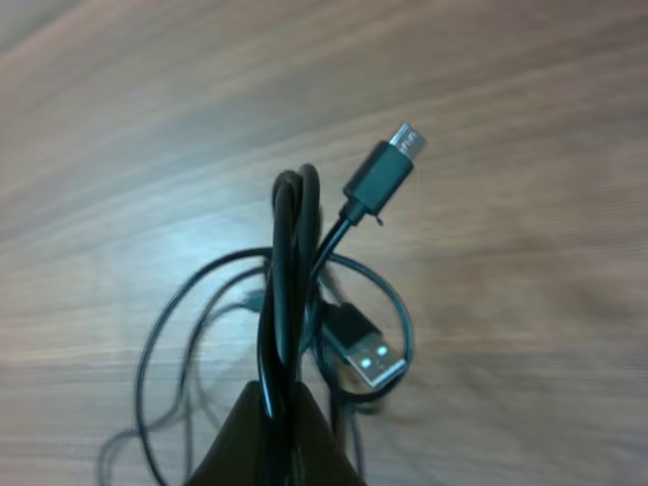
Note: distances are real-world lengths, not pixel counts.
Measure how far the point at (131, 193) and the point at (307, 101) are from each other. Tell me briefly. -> ~18.0 cm
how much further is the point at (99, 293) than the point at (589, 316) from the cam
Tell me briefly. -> About 14.6 cm further away.
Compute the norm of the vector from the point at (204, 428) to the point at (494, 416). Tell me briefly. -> Just about 19.4 cm.
